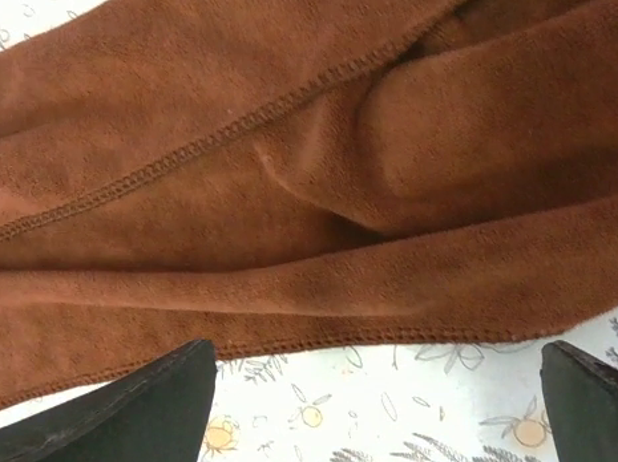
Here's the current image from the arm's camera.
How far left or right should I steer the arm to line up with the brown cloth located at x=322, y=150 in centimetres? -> 2.1cm left.
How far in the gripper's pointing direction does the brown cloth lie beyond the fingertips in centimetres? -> Roughly 9.0cm.
